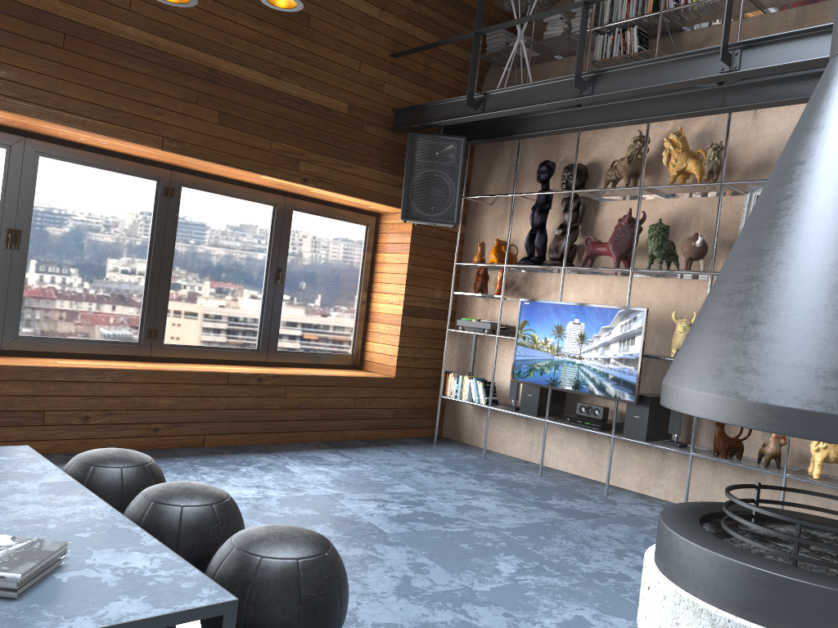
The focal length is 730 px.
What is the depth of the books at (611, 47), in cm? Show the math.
Edge pixels: (612, 35), (609, 57)
Physical size ≈ 16.8 cm
Size in the image = √((612 − 609)² + (57 − 35)²) = 22 px
Depth = focal length × physical size ÷ size in the image = 730 × 16.8 ÷ 22 = 557.5 cm
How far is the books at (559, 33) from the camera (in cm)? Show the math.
Edge pixels: (543, 37), (571, 32)
Physical size ≈ 22.7 cm
Size in the image = √((571 − 543)² + (37 − 32)²) = 28 px
Depth = focal length × physical size ÷ size in the image = 730 × 22.7 ÷ 28 = 591.8 cm
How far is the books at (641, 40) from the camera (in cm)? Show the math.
Edge pixels: (636, 25), (637, 52)
Physical size ≈ 19.0 cm
Size in the image = √((637 − 636)² + (52 − 25)²) = 27 px
Depth = focal length × physical size ÷ size in the image = 730 × 19.0 ÷ 27 = 513.7 cm
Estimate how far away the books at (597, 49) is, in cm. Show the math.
Edge pixels: (598, 34), (596, 61)
Physical size ≈ 20.0 cm
Size in the image = √((598 − 596)² + (61 − 34)²) = 27 px
Depth = focal length × physical size ÷ size in the image = 730 × 20.0 ÷ 27 = 540.7 cm
